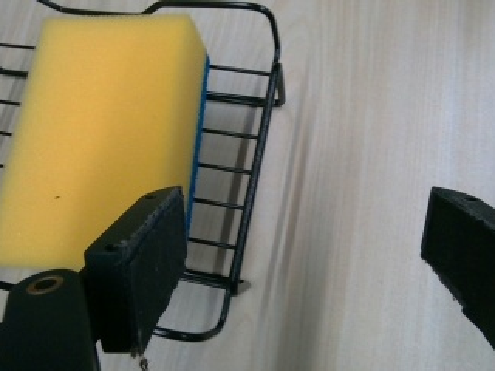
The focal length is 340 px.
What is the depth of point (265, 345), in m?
0.169
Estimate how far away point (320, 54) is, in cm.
20.8
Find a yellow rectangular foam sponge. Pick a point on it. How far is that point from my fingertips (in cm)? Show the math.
Where the fingertips would meet: at (304, 207), depth ≈ 11.4 cm
Yellow rectangular foam sponge: at (105, 139), depth ≈ 13.5 cm
Forward = object depth - fingertip depth = 13.5 - 11.4 = 2.1 cm
Right of the fingertips ≈ -7.8 cm
Down from the fingertips ≈ -2.6 cm
Distance = √(forward² + right² + down²) = √(2.1² + (-7.8)² + (-2.6)²) = 8.5 cm
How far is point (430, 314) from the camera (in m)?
0.167
